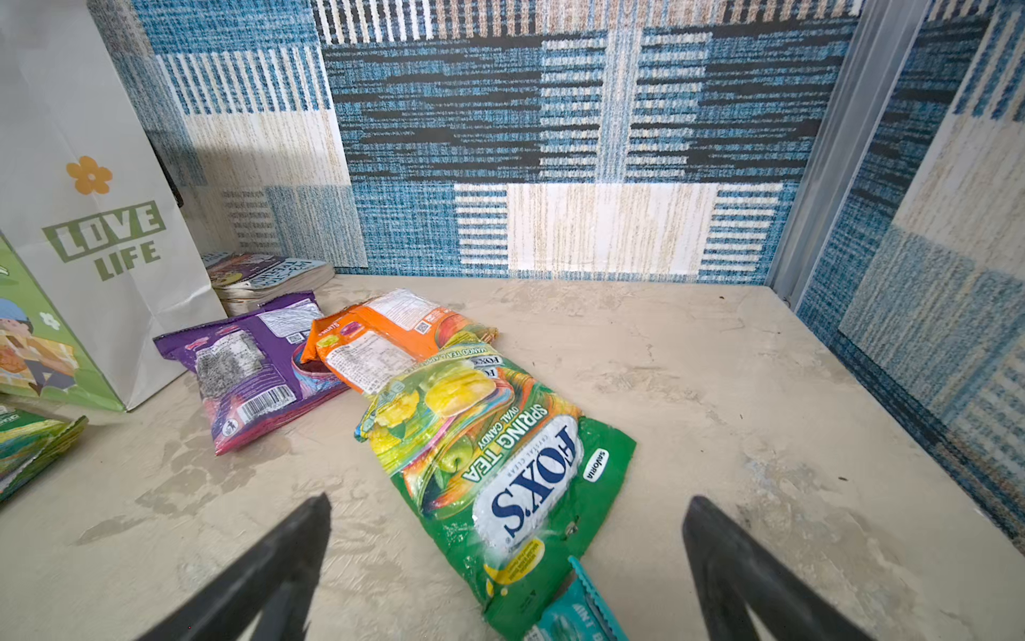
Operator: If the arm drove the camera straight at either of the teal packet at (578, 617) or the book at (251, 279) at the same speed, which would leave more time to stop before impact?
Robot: the book
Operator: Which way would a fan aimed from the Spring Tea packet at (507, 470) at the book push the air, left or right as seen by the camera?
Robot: left
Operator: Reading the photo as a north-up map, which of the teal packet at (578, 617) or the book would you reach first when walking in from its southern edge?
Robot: the teal packet
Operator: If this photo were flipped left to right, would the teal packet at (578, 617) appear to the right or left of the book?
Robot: left
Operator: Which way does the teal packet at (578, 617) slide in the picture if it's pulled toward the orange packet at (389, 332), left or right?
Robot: left
